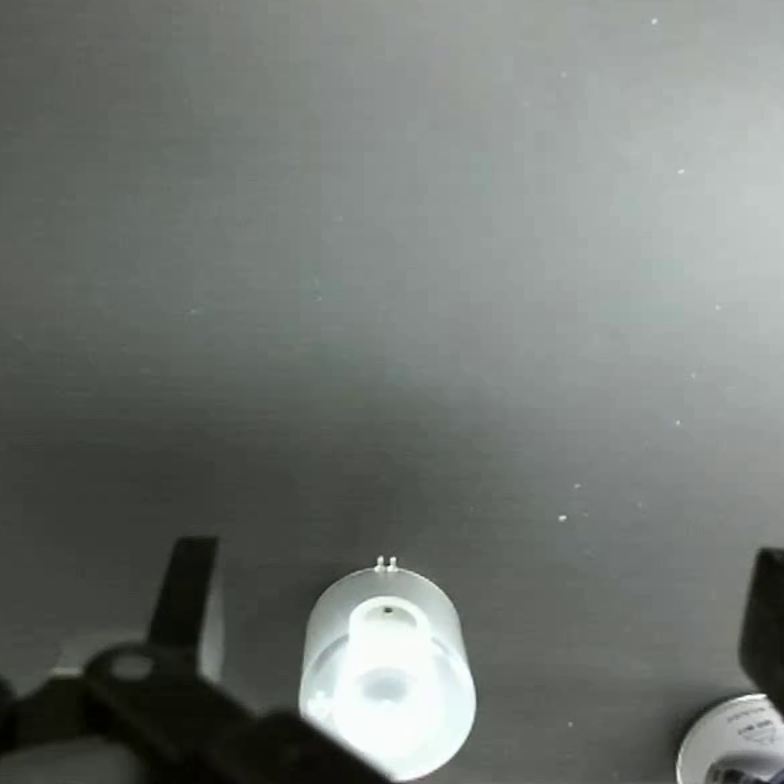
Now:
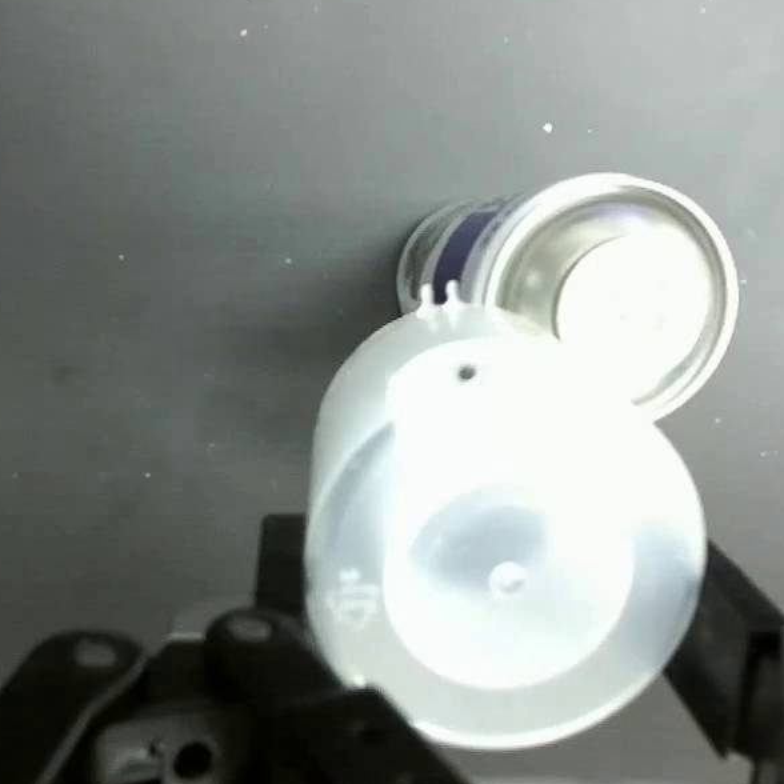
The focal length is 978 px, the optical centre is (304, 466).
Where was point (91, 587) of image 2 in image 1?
out of view
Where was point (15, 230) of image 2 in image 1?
hidden
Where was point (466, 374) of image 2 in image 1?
moved
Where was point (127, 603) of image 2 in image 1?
out of view
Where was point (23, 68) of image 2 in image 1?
[341, 529]
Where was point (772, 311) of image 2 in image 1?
out of view
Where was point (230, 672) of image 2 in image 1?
on the gripper
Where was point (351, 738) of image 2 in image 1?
on the gripper
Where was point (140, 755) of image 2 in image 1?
on the gripper
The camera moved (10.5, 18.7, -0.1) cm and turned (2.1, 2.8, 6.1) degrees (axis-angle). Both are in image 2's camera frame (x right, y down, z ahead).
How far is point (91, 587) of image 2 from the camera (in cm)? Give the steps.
Same point in image 1: out of view, so can't triangulate
Depth by eye ≈ 42.0 cm
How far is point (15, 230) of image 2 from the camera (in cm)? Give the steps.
Same point in image 1: hidden, so can't triangulate
Depth by eye ≈ 38.3 cm
